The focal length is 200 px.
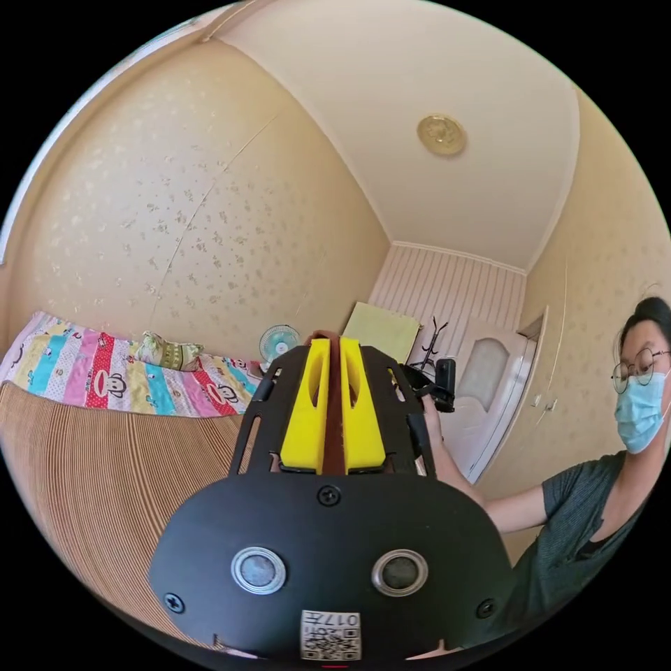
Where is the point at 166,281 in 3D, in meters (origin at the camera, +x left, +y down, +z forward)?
(1.410, -0.511, 1.197)

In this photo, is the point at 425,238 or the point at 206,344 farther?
the point at 425,238

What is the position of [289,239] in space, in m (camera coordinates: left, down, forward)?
(0.547, -1.164, 1.987)

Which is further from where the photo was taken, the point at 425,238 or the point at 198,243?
the point at 425,238

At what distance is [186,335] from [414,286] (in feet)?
11.349

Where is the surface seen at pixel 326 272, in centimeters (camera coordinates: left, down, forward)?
(17.3, -97.0, 260.2)

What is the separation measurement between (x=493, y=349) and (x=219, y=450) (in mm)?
3641

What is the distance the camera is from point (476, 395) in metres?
2.642

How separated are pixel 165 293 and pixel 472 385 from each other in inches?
158.19

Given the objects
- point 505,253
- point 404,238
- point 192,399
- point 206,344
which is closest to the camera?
point 192,399

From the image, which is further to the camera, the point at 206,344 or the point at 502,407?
the point at 502,407

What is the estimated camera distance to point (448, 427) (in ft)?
8.854

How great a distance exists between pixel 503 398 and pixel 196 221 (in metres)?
4.420

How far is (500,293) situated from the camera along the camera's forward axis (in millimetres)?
2659

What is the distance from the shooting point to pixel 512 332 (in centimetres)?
249.8

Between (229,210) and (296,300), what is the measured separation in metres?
1.295

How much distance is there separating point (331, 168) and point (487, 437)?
14.748 ft

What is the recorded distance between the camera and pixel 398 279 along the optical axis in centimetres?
349.0

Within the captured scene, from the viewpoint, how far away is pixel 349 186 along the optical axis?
7.548 feet

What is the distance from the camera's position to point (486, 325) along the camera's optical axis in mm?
2721

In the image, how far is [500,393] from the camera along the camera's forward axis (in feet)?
8.076

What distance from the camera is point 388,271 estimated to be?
359.8 cm

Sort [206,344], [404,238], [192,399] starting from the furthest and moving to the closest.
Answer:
[404,238], [206,344], [192,399]
